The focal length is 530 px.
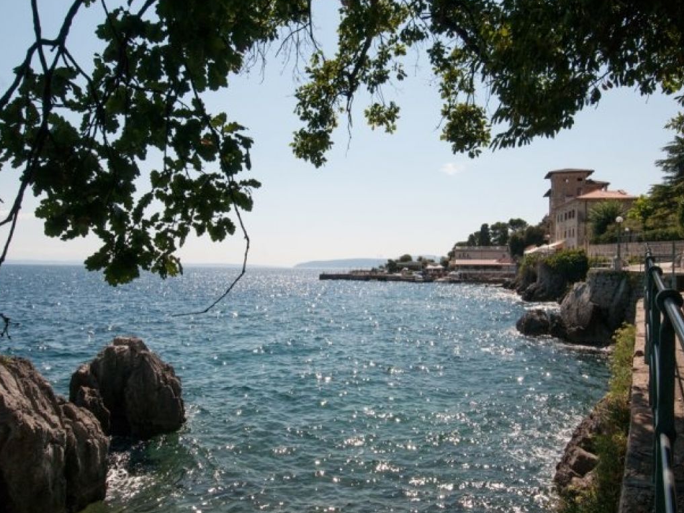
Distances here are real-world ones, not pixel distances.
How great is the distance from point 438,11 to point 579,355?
20.2 meters

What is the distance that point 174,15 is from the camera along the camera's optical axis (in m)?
2.62

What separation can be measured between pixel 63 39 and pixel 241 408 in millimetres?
14575

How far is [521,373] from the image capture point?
2006cm

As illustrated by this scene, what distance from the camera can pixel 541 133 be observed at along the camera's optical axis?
6.15 meters

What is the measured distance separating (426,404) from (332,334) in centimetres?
1873

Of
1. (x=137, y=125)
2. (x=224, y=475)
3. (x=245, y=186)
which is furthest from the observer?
(x=224, y=475)

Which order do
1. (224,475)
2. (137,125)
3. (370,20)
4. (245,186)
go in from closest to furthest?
(137,125), (245,186), (370,20), (224,475)

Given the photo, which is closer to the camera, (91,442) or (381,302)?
(91,442)

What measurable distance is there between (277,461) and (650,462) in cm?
883

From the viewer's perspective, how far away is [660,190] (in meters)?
52.9

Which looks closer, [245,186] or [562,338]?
[245,186]

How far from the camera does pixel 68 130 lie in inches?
112

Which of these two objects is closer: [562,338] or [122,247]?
[122,247]

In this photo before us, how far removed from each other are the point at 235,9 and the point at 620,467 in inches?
207

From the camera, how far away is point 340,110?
31.0 feet

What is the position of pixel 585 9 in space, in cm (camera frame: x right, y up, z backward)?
(211, 214, -460)

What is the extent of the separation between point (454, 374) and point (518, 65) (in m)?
16.7

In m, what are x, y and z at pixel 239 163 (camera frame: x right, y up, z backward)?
(-0.61, 0.56, -3.20)

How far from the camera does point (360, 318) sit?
45.6m

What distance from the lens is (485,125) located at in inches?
354

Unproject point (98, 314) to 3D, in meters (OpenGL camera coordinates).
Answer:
(-22.30, -5.30, -49.25)

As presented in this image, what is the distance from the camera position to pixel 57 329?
36670 mm
